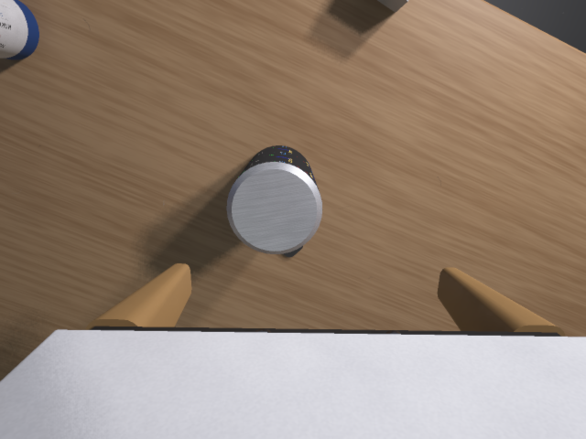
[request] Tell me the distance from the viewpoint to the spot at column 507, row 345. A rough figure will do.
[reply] 9 cm
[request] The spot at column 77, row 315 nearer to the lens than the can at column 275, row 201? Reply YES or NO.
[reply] NO
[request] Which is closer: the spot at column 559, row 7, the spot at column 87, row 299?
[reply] the spot at column 87, row 299
